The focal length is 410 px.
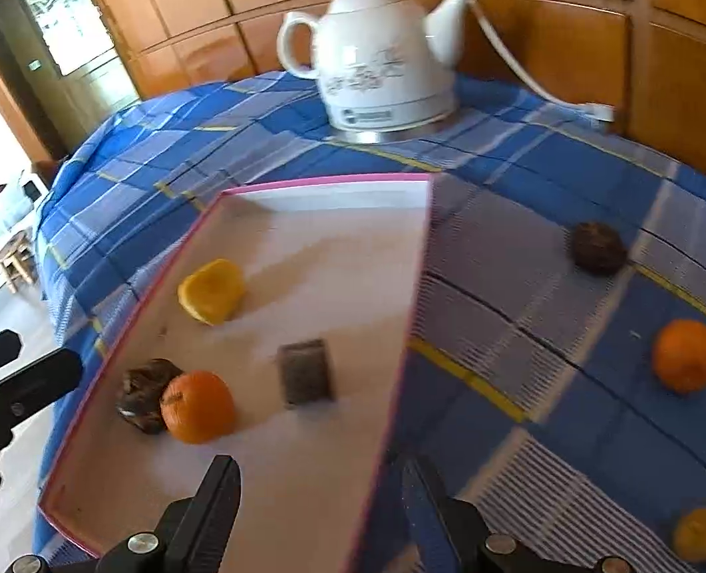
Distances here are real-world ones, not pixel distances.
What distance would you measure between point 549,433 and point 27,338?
6.079 ft

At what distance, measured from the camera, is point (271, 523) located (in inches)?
6.48

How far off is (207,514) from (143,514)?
14.8 centimetres

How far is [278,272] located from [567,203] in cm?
23.2

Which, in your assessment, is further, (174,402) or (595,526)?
(174,402)

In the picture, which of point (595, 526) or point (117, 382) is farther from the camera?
point (117, 382)

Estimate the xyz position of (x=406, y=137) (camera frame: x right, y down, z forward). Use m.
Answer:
(0.057, -0.158, 0.407)

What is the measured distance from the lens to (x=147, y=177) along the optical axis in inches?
21.34

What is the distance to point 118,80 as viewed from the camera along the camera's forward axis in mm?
3238

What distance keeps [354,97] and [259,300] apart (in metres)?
0.24

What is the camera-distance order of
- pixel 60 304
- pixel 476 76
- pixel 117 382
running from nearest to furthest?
1. pixel 117 382
2. pixel 60 304
3. pixel 476 76

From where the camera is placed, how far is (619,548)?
126 millimetres

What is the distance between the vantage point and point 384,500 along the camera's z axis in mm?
166

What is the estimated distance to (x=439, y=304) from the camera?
0.795ft

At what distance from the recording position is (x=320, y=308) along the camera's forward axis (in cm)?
25.5

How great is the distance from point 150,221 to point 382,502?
34.7 cm

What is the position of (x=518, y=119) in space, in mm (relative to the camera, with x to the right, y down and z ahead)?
(186, -194, 411)

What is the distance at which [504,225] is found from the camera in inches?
11.16

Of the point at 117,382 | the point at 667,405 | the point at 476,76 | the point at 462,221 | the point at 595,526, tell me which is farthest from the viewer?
the point at 476,76

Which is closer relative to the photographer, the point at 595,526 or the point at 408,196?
the point at 595,526

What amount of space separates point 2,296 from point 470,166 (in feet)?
7.90

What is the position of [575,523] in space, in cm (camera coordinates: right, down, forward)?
(10.4, 10.0, 14.0)

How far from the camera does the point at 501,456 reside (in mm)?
171
